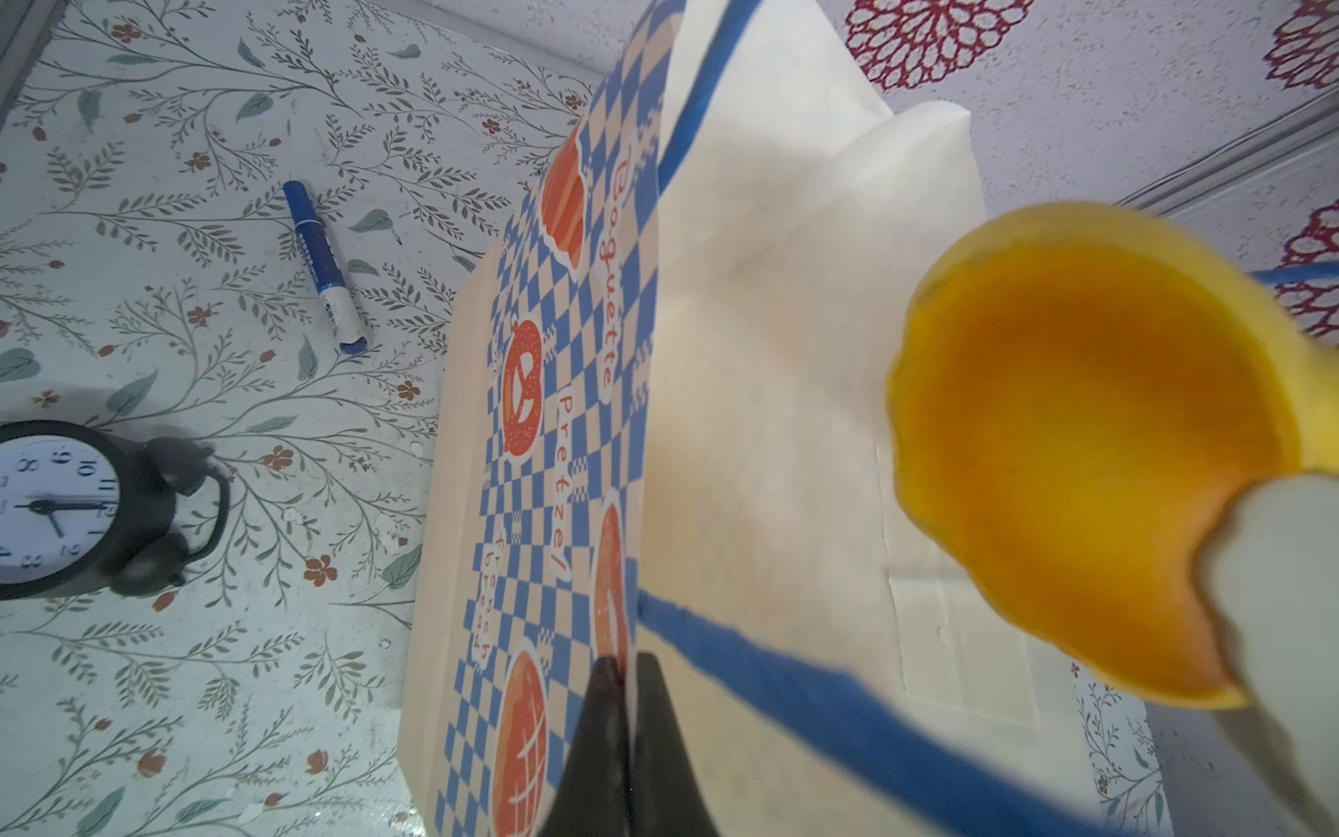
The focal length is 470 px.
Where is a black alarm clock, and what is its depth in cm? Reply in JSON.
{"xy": [91, 489], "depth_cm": 25.5}
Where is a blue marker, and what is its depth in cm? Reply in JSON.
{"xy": [318, 257], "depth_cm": 33.7}
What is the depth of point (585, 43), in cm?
48.9
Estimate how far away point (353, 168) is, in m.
0.378
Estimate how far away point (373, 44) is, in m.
0.412
